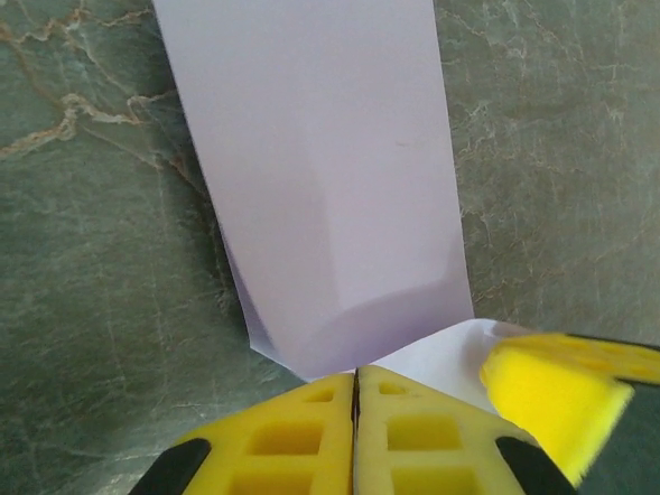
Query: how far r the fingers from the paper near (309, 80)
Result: 8.4 cm
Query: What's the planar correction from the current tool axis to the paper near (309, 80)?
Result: left: 1.5 cm, up: 5.5 cm
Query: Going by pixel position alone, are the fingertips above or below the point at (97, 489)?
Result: above
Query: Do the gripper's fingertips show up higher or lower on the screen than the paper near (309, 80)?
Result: lower
